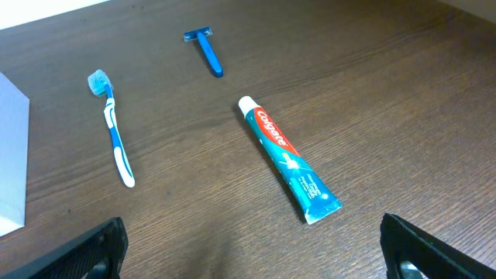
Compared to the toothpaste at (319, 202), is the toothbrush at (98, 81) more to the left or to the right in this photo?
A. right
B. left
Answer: B. left
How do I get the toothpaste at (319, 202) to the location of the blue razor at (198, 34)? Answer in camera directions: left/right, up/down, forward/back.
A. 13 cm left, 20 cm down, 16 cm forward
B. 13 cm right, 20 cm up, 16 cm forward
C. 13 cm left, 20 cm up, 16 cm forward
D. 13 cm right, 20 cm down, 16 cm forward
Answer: C. 13 cm left, 20 cm up, 16 cm forward
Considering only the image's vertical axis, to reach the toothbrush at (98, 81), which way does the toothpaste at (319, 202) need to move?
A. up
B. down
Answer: A. up
